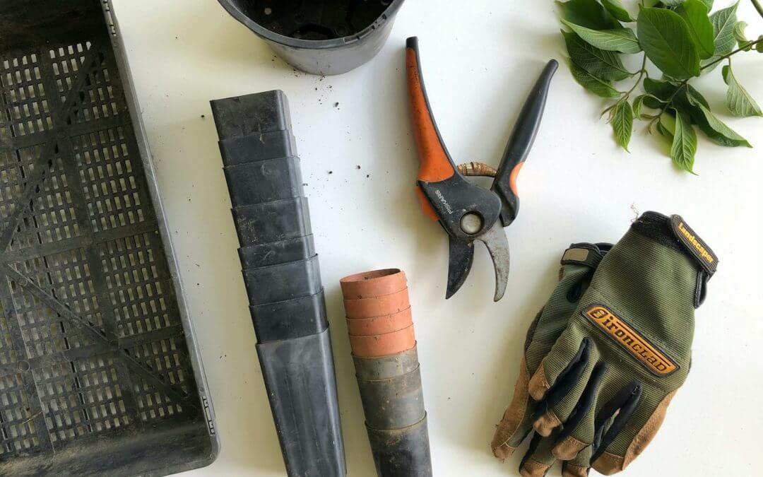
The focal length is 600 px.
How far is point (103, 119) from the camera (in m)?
0.471
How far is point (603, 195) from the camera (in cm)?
49.1
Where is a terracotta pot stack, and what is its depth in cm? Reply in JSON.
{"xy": [388, 371], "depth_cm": 44.2}
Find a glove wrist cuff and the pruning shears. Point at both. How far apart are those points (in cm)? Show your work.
Glove wrist cuff: at (681, 244), depth ≈ 44.7 cm
Pruning shears: at (463, 194), depth ≈ 45.5 cm
Gap in the image plane ≈ 16.7 cm
Depth gap = 45.5 − 44.7 = 0.8 cm
Straight-line distance = √(gap in the image plane² + depth gap²) = √(16.7² + 0.8²) = 16.7 cm
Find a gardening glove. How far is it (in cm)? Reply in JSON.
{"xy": [624, 347], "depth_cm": 45.2}
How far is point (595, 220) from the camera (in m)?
0.491
